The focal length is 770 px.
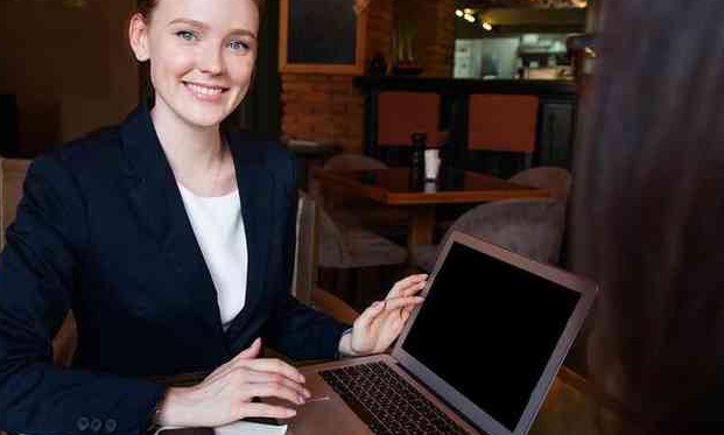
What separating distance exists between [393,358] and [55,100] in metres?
6.16

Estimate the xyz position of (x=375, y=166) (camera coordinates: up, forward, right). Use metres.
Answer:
(0.31, 4.69, 0.09)

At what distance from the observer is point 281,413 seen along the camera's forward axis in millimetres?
946

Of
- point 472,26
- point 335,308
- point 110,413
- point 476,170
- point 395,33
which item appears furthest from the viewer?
point 472,26

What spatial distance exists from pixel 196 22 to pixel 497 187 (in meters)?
2.41

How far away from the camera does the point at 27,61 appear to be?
6.42 m

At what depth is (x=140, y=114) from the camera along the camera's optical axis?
54.0 inches

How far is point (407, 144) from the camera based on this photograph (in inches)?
233

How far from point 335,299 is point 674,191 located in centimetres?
236

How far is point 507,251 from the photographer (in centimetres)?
105

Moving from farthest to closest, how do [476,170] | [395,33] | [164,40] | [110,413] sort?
1. [395,33]
2. [476,170]
3. [164,40]
4. [110,413]

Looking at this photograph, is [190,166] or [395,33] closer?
[190,166]

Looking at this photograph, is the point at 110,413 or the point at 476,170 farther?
the point at 476,170

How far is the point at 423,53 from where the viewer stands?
794 cm

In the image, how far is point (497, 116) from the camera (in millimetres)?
5367

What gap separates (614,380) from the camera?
15.3 inches

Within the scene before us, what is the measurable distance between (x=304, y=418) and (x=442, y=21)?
24.0 feet

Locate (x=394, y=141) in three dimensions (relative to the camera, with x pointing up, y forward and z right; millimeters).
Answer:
(586, 5935, 252)

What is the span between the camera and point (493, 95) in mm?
5450

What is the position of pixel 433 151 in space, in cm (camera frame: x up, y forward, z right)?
(32, 372, 34)

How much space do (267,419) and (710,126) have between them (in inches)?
31.6

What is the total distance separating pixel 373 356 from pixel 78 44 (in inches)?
243

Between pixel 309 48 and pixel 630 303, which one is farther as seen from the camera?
pixel 309 48
